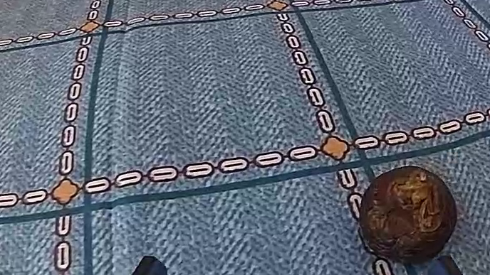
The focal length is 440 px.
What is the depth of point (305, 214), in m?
0.182
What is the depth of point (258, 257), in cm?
16.9
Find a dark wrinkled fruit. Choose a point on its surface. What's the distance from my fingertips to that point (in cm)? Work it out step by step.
Where the fingertips would meet: pixel (292, 265), depth ≈ 13.1 cm
Dark wrinkled fruit: pixel (407, 219), depth ≈ 16.0 cm
Ahead = object depth − fingertip depth = 16.0 − 13.1 = 2.9 cm
Right of the fingertips ≈ 4.3 cm
Down from the fingertips ≈ -0.9 cm
Straight-line distance = √(ahead² + right² + down²) = √(2.9² + 4.3² + (-0.9)²) = 5.3 cm
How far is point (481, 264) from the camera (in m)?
0.170
